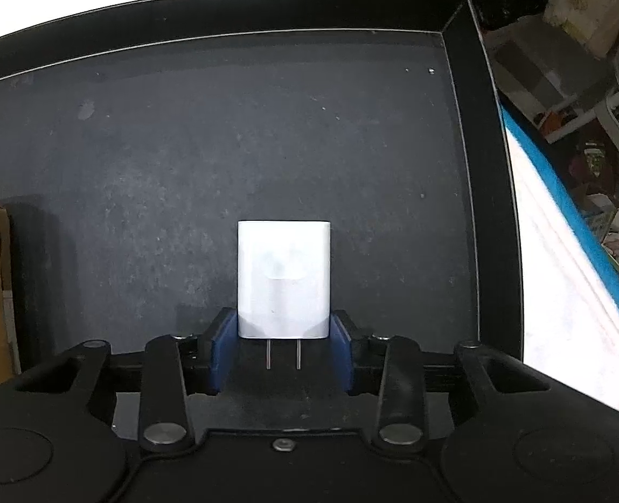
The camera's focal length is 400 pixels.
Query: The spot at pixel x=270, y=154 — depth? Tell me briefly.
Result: The spot at pixel x=270, y=154 sits about 17.7 cm away.
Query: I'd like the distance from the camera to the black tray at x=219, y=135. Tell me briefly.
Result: Estimated at 17.5 cm.
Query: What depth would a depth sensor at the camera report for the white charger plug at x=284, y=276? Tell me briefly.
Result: 15.4 cm.
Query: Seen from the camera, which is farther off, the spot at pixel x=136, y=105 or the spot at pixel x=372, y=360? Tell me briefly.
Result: The more distant is the spot at pixel x=136, y=105.
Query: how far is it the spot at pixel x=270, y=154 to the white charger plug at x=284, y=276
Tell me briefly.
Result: Just about 5.8 cm.
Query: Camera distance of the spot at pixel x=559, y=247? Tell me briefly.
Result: About 18.1 cm.
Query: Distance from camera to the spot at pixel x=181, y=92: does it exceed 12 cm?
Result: yes
